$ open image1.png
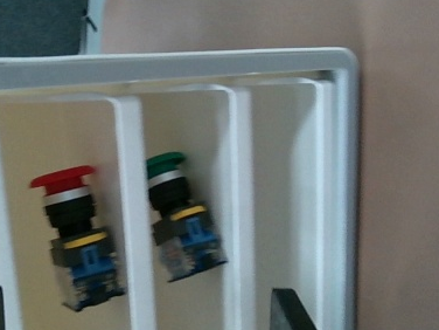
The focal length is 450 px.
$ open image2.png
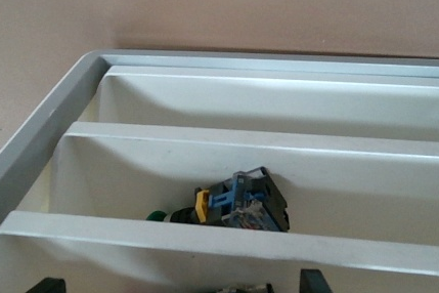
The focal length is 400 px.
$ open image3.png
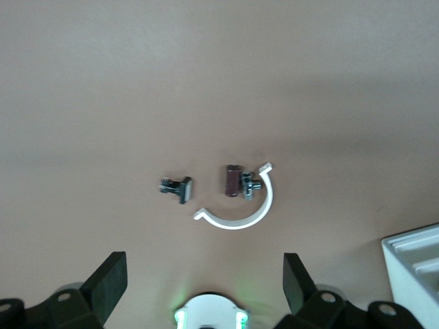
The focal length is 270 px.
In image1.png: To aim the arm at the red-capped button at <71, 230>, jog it 43 mm to the left and 4 mm up.
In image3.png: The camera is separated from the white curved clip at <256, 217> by 573 mm.
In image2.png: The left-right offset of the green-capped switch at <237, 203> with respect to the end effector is 25 mm to the right.
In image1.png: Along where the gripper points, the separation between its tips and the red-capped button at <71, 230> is 91 mm.
